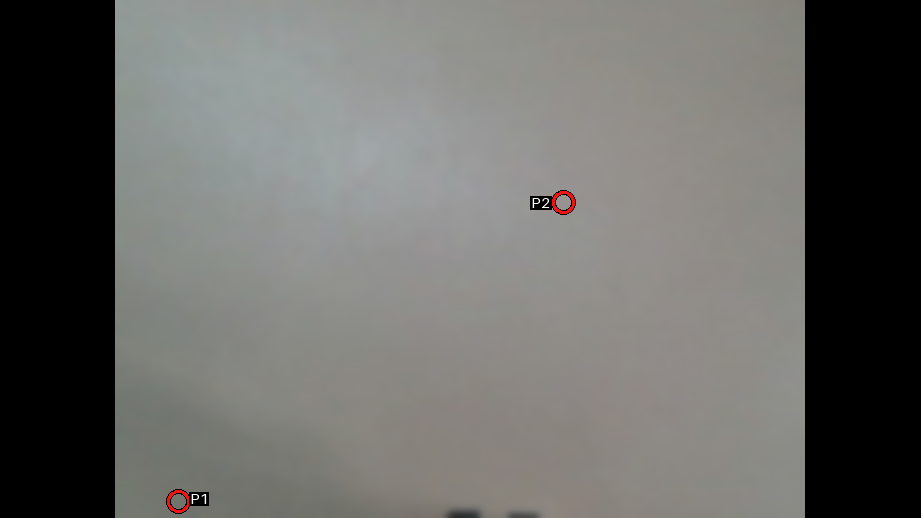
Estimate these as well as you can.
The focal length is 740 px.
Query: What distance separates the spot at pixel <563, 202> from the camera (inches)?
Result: Approximately 11.7 inches
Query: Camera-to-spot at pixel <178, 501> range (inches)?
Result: Approximately 12.2 inches
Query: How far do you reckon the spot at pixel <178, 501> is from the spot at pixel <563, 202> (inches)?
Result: Approximately 7.8 inches
